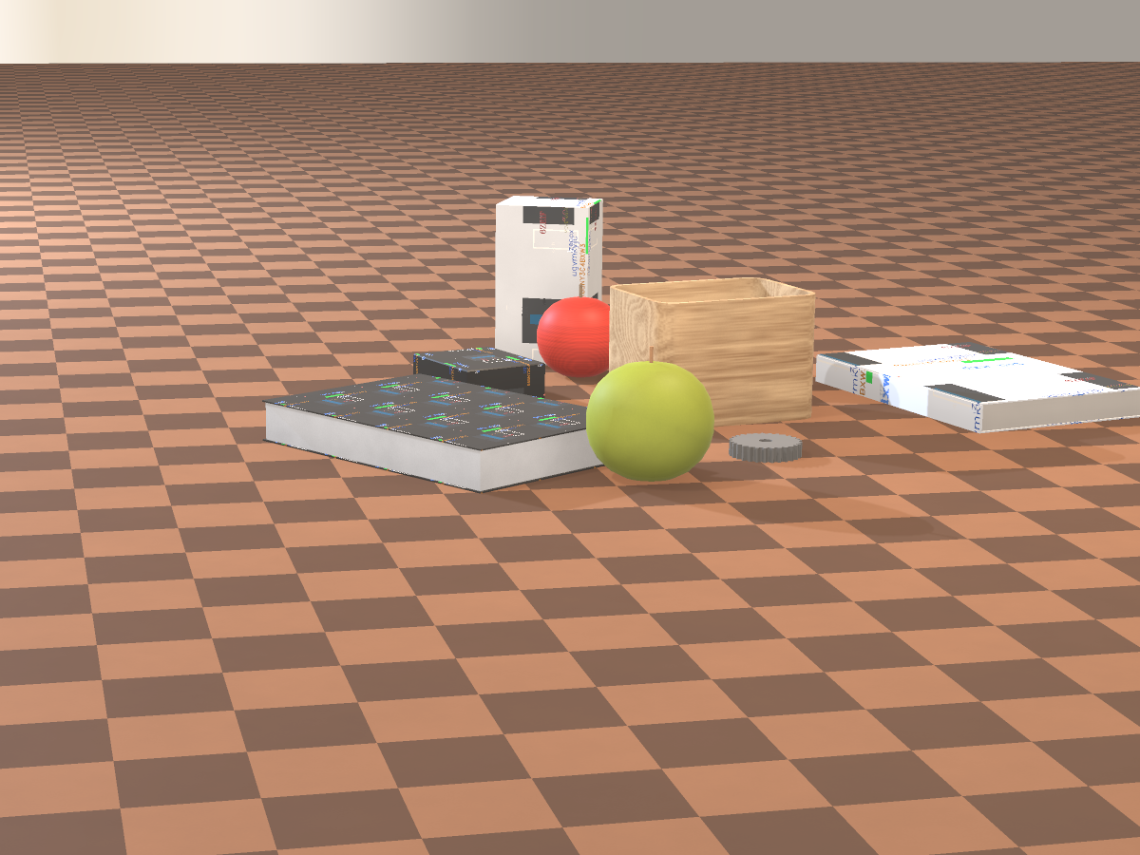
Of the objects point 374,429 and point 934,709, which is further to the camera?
point 374,429

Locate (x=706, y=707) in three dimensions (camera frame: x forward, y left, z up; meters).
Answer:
(1.044, -0.061, -0.124)

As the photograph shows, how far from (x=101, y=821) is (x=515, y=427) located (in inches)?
24.67

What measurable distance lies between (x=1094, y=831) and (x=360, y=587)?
45.5 cm

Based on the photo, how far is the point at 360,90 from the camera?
198.41 inches

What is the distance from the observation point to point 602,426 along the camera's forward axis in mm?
1446

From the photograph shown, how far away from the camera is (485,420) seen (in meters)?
1.51

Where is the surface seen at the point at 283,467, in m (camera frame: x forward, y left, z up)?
(1.498, 0.183, -0.026)

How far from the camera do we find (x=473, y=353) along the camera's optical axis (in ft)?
5.73

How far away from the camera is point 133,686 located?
41.86 inches

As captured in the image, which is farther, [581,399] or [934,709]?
[581,399]

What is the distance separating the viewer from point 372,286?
7.440 feet

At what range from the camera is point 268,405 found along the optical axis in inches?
61.81

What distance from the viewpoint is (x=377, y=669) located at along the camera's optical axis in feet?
3.58

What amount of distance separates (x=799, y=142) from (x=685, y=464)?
2.53 meters

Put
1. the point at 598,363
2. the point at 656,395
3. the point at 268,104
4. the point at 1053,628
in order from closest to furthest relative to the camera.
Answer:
the point at 1053,628 → the point at 656,395 → the point at 598,363 → the point at 268,104

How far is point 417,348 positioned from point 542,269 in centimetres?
14.7
